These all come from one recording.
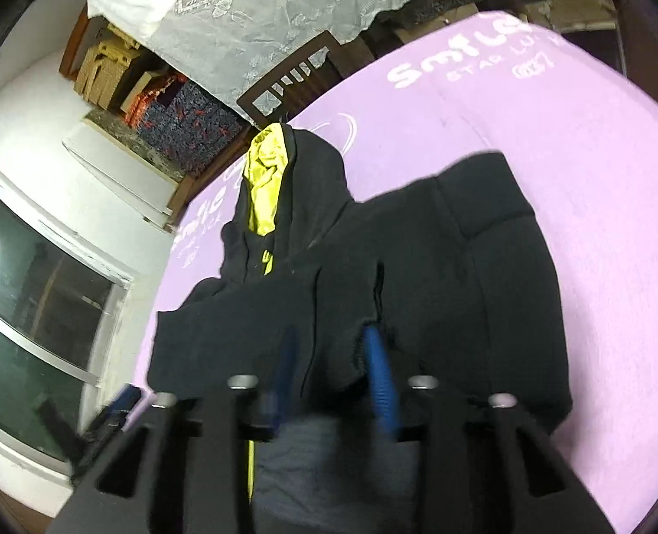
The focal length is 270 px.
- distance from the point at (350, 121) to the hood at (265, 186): 14.2 cm.
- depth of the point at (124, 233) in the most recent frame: 106.0 cm.
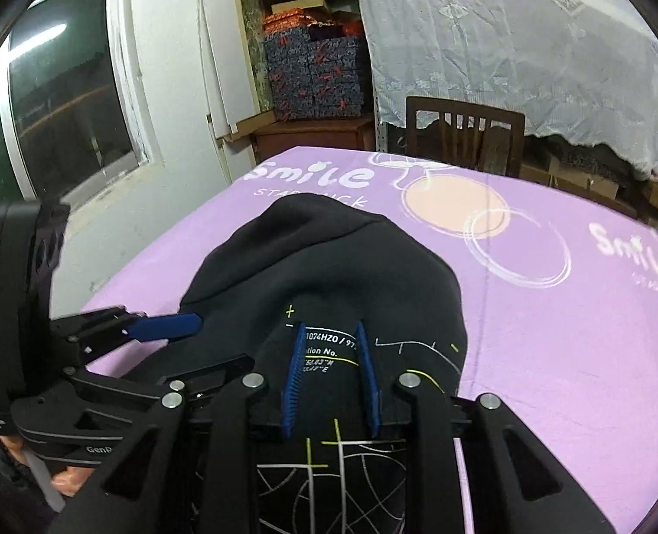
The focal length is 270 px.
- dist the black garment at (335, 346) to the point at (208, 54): 132.8 cm.
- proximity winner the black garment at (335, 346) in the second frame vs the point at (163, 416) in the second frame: The point at (163, 416) in the second frame.
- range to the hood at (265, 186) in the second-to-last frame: 31.7 cm.
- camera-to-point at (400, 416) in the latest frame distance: 6.5 cm.
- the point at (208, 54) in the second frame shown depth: 80.9 cm.
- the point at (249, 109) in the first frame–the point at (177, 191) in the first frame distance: 88.6 cm.
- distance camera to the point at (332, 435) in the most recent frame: 7.6 cm.
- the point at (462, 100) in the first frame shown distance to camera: 20.3 cm.
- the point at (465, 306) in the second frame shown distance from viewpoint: 20.7 cm.
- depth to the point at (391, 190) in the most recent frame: 36.4 cm.
